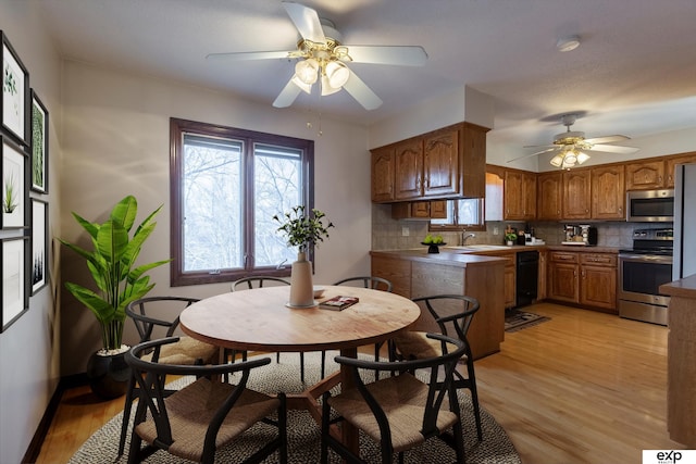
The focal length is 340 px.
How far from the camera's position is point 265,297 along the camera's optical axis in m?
2.18

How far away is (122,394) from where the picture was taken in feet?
7.97

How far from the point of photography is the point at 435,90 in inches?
124

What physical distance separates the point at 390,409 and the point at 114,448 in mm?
1590

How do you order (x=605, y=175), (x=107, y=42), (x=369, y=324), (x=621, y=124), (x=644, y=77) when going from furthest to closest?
(x=605, y=175) → (x=621, y=124) → (x=644, y=77) → (x=107, y=42) → (x=369, y=324)

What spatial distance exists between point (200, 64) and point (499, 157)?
442 centimetres

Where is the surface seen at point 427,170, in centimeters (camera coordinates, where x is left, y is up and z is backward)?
(-83, 64, -350)

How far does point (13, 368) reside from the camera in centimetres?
154

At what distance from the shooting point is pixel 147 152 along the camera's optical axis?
2.84m

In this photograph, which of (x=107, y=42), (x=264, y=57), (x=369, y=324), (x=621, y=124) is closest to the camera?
(x=369, y=324)

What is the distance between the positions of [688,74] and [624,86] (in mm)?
412

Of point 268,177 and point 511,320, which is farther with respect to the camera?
point 511,320

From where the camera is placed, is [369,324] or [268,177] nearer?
[369,324]

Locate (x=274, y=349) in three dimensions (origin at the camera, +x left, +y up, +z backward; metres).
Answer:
(0.29, -0.47, -1.36)

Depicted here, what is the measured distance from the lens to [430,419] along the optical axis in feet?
4.12

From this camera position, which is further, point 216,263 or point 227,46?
point 216,263

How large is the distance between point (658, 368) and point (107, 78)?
5162 mm

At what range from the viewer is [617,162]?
190 inches

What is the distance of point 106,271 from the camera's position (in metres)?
2.34

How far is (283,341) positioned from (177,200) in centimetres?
215

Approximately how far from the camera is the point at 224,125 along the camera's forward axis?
321 centimetres

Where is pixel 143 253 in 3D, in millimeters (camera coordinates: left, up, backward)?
(1725, -183, -2844)

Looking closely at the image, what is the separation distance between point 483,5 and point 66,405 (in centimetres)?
368
